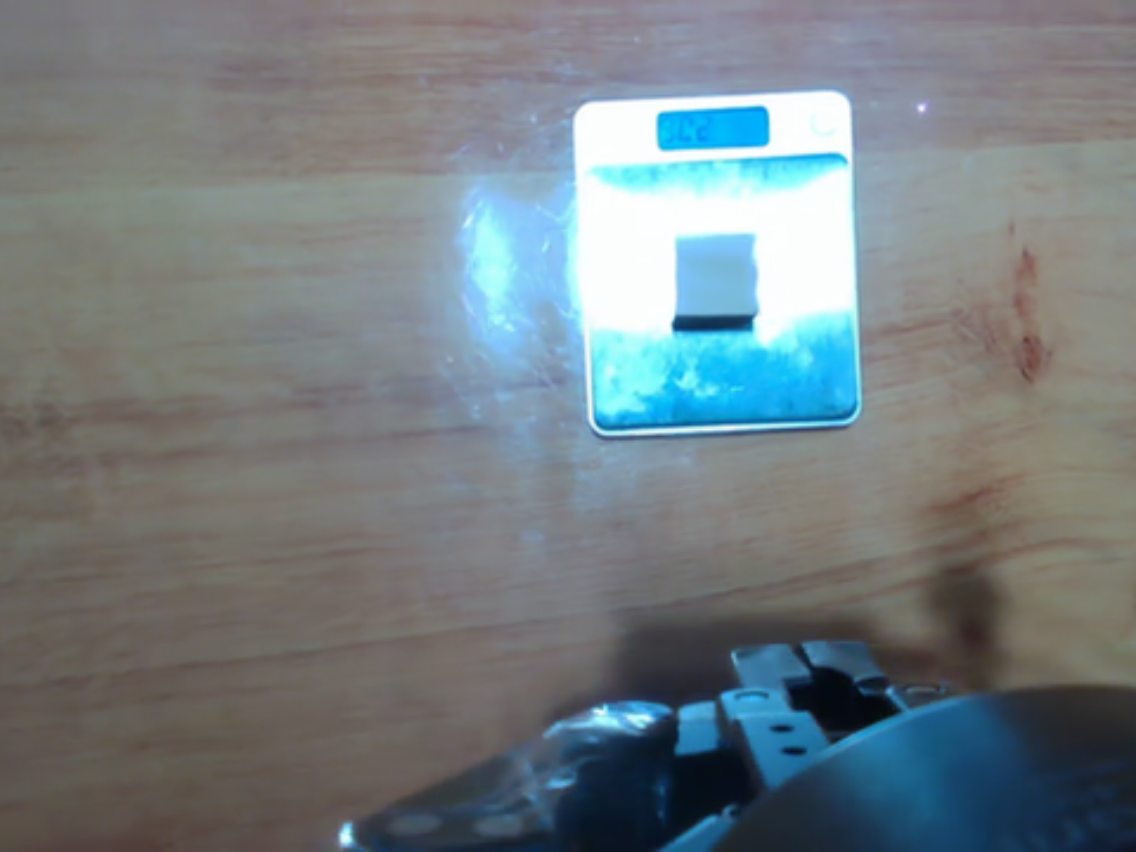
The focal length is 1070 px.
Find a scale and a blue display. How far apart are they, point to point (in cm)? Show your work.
Scale: pixel (647, 377), depth ≈ 40.9 cm
Blue display: pixel (711, 126), depth ≈ 41.1 cm
Difference across the image ≈ 9.9 cm
Depth difference = 41.1 - 40.9 = 0.2 cm
Total distance = √(difference across the image² + depth difference²) = √(9.9² + 0.2²) = 9.9 cm
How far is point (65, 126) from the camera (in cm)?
42.2
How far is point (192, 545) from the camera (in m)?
0.42
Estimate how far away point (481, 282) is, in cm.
42.2
